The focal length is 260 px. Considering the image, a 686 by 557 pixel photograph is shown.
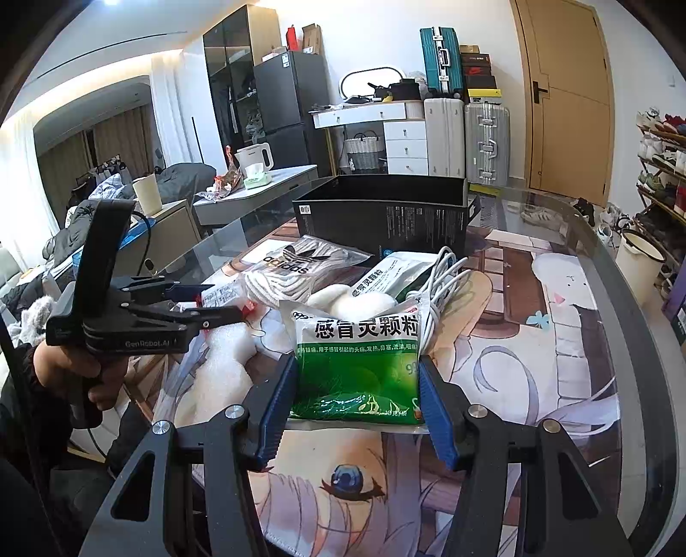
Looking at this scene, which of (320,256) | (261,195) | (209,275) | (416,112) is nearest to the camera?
(320,256)

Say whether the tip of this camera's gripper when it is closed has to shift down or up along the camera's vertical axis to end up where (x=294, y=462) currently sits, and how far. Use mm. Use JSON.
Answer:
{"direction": "down", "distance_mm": 57}

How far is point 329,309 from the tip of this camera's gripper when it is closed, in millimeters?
61

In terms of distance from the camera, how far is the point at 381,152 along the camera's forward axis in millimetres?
1999

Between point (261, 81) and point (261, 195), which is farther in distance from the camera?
point (261, 81)

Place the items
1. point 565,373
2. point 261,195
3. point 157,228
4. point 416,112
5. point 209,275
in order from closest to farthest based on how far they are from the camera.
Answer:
point 565,373 → point 209,275 → point 157,228 → point 261,195 → point 416,112

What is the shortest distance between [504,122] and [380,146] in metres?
1.051

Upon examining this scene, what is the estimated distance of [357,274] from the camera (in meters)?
0.246

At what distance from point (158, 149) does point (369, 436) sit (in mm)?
4687

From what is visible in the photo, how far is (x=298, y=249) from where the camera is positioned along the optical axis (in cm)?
22.6

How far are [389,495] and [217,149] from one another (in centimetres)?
356.2

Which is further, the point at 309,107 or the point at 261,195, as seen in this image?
the point at 309,107

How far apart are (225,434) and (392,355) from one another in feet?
0.243

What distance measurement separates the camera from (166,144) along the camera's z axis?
2.393 m

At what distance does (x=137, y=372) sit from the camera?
0.182 metres

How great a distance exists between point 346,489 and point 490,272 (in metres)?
0.234

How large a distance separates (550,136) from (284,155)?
8.281 feet

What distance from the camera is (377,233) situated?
24.7cm

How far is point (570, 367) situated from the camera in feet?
0.468

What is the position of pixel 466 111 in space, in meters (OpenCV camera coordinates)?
(0.801, -1.347, 1.437)

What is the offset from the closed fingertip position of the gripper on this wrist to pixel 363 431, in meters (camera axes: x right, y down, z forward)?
(0.003, 0.041, 0.010)

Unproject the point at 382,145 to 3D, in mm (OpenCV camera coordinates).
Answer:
(226, -1284, 1960)

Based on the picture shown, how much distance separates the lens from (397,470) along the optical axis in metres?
0.117

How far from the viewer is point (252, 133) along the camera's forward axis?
2.301 metres

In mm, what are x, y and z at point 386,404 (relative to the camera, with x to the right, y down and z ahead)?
(13, 45, 103)

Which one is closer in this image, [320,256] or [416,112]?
[320,256]

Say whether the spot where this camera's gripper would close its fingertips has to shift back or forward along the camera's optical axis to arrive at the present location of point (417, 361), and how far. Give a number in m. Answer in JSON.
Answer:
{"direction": "back", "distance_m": 0.020}
